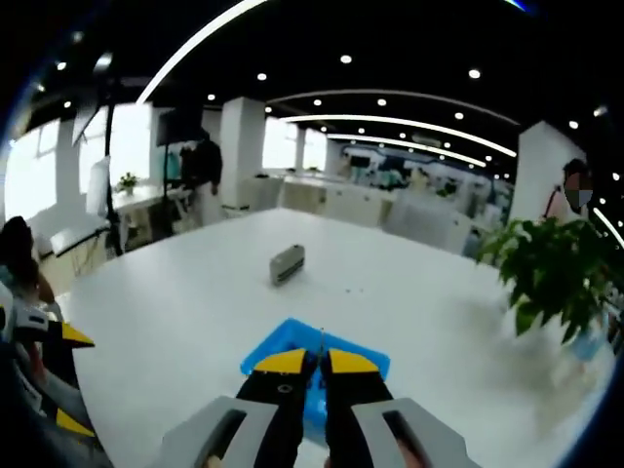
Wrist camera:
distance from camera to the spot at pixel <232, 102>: 2.986 meters
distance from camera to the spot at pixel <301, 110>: 4.286 meters
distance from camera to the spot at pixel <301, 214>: 1.136 meters
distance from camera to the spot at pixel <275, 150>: 4.682 meters
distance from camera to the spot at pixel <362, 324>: 0.386 meters
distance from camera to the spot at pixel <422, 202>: 1.369 meters
